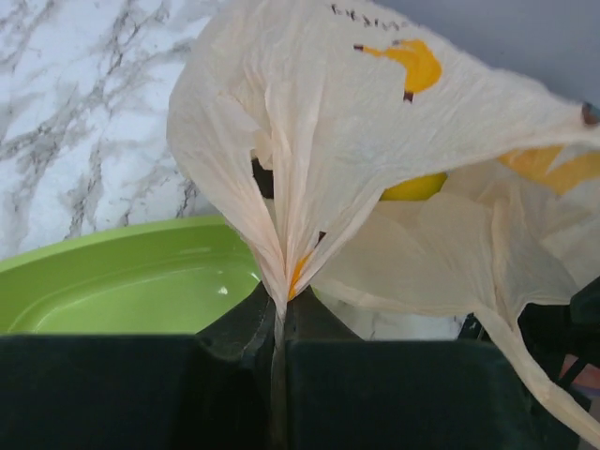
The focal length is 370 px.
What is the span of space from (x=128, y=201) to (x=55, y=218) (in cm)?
6.9

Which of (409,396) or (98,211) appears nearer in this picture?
(409,396)

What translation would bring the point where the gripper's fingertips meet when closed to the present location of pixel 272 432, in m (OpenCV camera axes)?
(0.000, 0.026, -0.069)

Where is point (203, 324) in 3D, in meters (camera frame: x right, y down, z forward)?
(-0.093, 0.090, 0.344)

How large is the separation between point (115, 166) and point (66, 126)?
2.70 inches

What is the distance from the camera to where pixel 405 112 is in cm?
16.1

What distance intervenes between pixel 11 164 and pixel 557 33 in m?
0.622

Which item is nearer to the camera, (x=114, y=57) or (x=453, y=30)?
(x=114, y=57)

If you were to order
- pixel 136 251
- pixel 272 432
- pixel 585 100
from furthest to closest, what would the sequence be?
1. pixel 585 100
2. pixel 136 251
3. pixel 272 432

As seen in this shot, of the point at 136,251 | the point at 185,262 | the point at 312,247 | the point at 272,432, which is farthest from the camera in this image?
the point at 185,262

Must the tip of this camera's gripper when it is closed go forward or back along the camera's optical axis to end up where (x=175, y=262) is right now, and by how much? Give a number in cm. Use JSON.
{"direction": "forward", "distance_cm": 19.5}

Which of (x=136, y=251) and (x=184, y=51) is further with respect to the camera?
(x=184, y=51)

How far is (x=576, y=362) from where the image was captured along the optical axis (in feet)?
1.271

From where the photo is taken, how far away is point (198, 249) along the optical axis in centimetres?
33.5

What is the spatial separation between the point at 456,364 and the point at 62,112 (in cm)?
45.7

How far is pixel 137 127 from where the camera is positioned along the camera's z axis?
38.9cm

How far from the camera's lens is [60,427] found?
0.096ft

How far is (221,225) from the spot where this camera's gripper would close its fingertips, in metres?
0.162

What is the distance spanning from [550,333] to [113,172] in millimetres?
455

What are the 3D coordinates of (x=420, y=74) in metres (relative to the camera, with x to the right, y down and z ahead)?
(0.056, -0.073, 0.173)

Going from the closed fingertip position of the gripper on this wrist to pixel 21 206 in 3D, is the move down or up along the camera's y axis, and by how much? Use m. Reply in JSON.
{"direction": "up", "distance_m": 0.041}

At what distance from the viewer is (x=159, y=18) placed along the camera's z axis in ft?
1.402

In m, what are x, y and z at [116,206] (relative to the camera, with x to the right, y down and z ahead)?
(-0.185, -0.023, 0.364)

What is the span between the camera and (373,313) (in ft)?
1.232

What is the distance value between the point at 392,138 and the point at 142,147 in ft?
1.026

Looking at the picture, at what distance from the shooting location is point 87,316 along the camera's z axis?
0.330 m

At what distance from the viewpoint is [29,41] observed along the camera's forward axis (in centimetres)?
39.5
